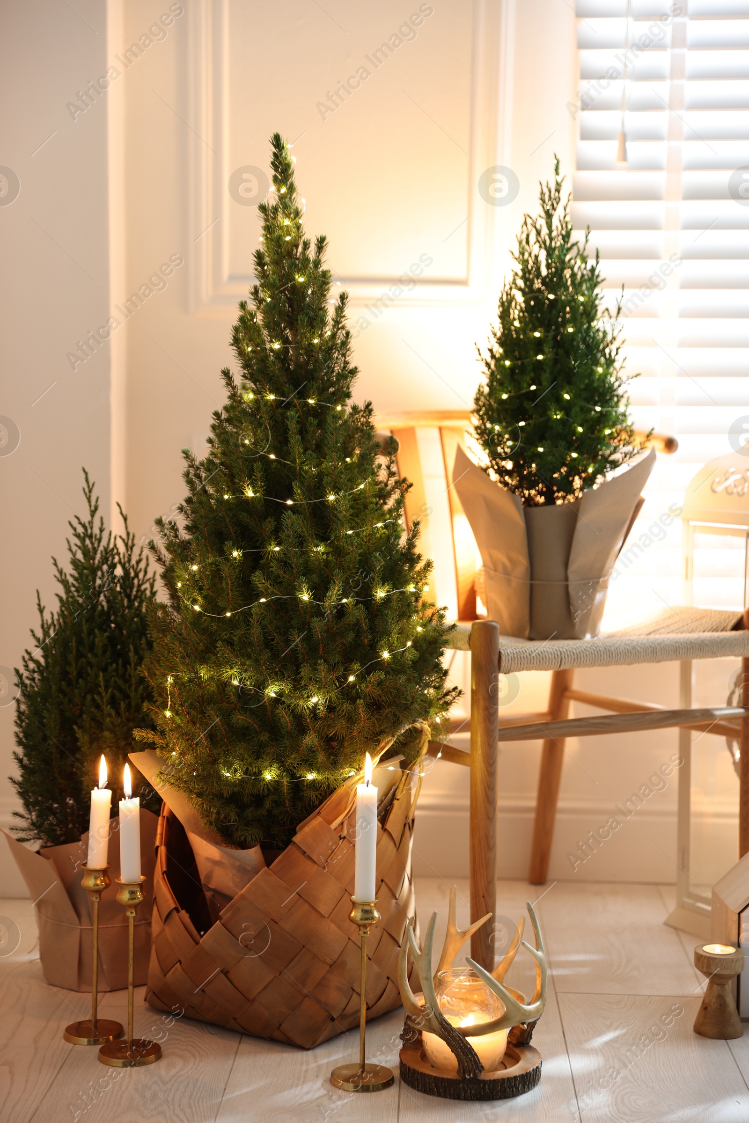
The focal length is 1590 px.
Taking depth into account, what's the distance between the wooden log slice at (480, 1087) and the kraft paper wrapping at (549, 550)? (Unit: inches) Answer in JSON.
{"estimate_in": 26.2}
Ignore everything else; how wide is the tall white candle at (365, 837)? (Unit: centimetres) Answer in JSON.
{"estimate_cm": 2.2}
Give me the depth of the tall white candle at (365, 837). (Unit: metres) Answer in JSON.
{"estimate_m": 1.703}
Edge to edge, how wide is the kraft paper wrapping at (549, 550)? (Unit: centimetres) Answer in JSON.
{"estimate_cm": 25.2}
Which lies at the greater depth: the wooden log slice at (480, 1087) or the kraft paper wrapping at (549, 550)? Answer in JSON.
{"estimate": "kraft paper wrapping"}
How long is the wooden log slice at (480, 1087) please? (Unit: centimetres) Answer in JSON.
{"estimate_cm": 15.3}
